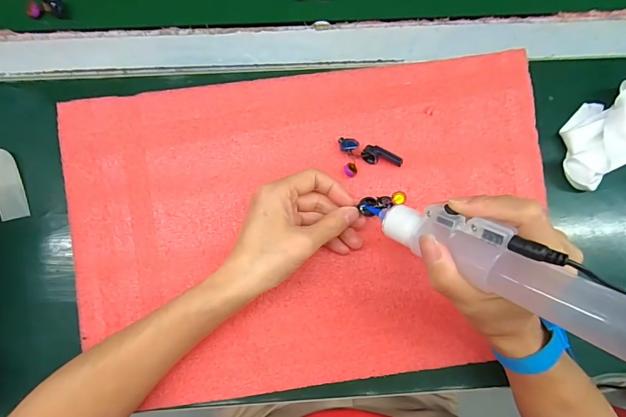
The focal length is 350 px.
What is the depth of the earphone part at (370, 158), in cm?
29.9
